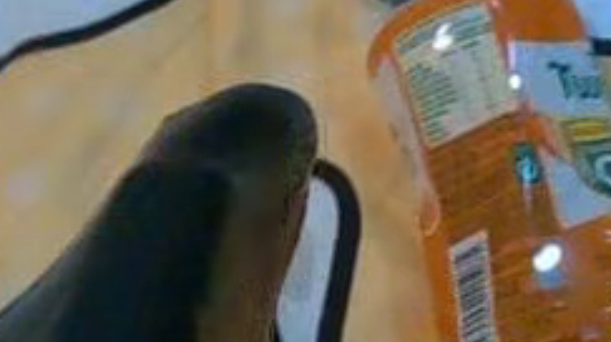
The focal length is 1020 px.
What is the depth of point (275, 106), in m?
0.10
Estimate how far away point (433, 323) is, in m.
0.23
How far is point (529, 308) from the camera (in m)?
0.20
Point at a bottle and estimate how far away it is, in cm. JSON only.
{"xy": [574, 325], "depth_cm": 19.7}
